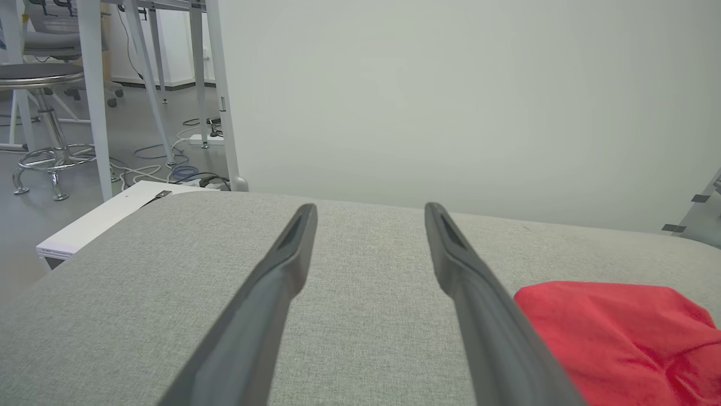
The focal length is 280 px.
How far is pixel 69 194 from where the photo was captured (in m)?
1.04

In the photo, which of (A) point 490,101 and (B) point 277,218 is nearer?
(B) point 277,218

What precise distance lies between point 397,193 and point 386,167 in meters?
0.08

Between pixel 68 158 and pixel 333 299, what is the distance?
1.43 metres

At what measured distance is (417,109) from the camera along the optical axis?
0.61 meters

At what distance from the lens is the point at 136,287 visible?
0.28 m

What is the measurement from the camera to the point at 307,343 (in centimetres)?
24.2

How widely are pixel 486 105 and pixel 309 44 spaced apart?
396 mm

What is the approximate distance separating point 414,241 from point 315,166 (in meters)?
0.40

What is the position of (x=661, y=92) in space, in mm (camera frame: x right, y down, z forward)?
(621, -209, 528)

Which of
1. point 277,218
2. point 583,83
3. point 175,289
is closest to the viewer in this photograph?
point 175,289

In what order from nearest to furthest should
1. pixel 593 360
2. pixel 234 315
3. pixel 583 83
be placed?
pixel 234 315
pixel 593 360
pixel 583 83

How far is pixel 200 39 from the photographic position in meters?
1.21

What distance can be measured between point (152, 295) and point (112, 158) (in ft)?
4.88

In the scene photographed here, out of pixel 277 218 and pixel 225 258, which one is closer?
pixel 225 258

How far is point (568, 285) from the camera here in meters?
0.26

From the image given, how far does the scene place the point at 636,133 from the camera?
0.57 metres

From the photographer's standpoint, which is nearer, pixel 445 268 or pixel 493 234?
pixel 445 268

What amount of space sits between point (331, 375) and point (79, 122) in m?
2.34

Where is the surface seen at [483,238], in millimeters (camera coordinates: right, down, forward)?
(186, 66, 408)

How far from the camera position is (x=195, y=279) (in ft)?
0.96

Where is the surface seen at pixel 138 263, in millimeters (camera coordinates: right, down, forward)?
(-257, 81, 311)

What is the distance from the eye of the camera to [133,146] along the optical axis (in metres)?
1.47
